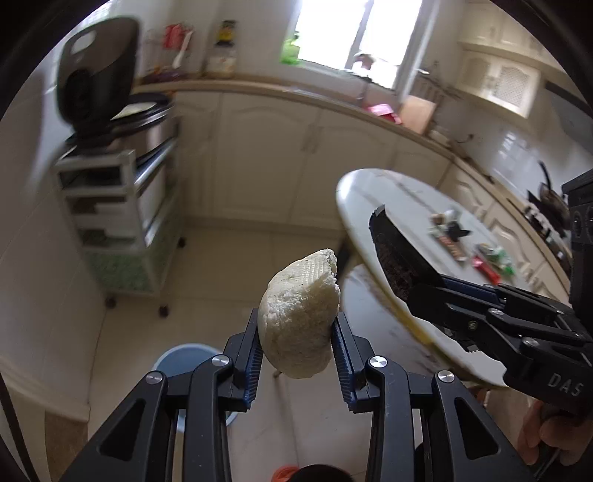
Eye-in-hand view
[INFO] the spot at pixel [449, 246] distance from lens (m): 0.342
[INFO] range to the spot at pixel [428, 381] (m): 0.070
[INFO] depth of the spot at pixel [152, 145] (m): 0.472
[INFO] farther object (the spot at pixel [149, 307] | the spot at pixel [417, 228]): spot at pixel [149, 307]
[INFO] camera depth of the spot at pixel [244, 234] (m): 1.211
